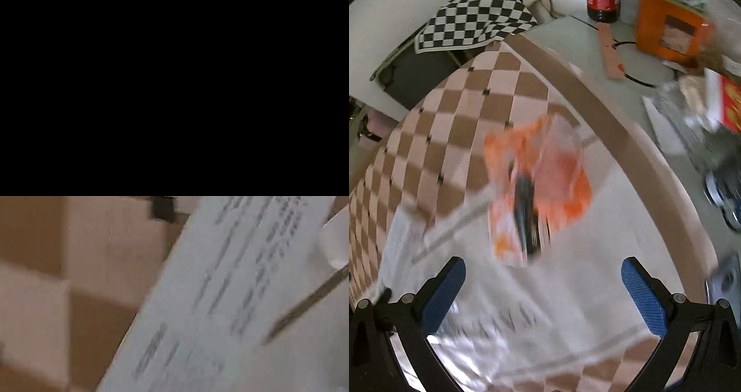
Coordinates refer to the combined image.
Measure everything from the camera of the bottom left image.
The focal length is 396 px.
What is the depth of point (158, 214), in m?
0.185
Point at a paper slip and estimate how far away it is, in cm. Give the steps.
Location: (205, 338)
Edge pixels: (136, 317), (238, 372)
Size in the image = sqrt((238 - 136)^2 + (372 - 317)^2) = 116 px
Physical size ≈ 5.3 cm
Distance = focal length * physical size / size in the image = 396 * 5.3 / 116 = 18.1 cm
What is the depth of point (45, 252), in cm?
20.3
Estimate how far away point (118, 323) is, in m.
0.186
